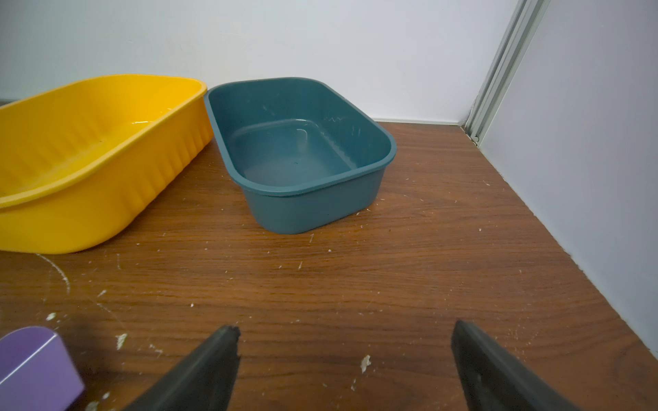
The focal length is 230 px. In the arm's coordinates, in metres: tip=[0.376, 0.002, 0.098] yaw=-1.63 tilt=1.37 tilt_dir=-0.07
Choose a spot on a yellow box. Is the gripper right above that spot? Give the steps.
Yellow box: at (99, 140)
Going straight down, the gripper lands at: (331, 400)
Offset right in the picture ≈ -0.323 m
Offset up in the picture ≈ 0.248 m
Picture right, in the arm's axes = (cos(yaw), sin(yaw)) = (cos(-1.63), sin(-1.63)) = (-0.059, -0.998)
Picture up, in the arm's axes = (-sin(yaw), cos(yaw)) = (0.998, -0.059)
Move = offset right · picture right + offset up · picture up = -0.323 · (-0.059, -0.998) + 0.248 · (0.998, -0.059) = (0.267, 0.308) m
Target = tip + move = (0.376, 0.002) + (0.267, 0.308) = (0.643, 0.310) m
Length of the move = √(0.267² + 0.308²) = 0.408 m
Lined up (within 0.02 m)? 0.408 ≥ 0.02, so no
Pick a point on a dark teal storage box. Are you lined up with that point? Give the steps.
Dark teal storage box: at (307, 153)
Going straight down, the gripper lands at: (331, 400)
Offset right in the picture ≈ -0.044 m
Offset up in the picture ≈ 0.263 m
Picture right, in the arm's axes = (cos(yaw), sin(yaw)) = (cos(-1.63), sin(-1.63)) = (-0.059, -0.998)
Picture up, in the arm's axes = (-sin(yaw), cos(yaw)) = (0.998, -0.059)
Move = offset right · picture right + offset up · picture up = -0.044 · (-0.059, -0.998) + 0.263 · (0.998, -0.059) = (0.265, 0.028) m
Target = tip + move = (0.376, 0.002) + (0.265, 0.028) = (0.641, 0.030) m
Length of the move = √(0.265² + 0.028²) = 0.266 m
Lined up (within 0.02 m)? 0.266 ≥ 0.02, so no
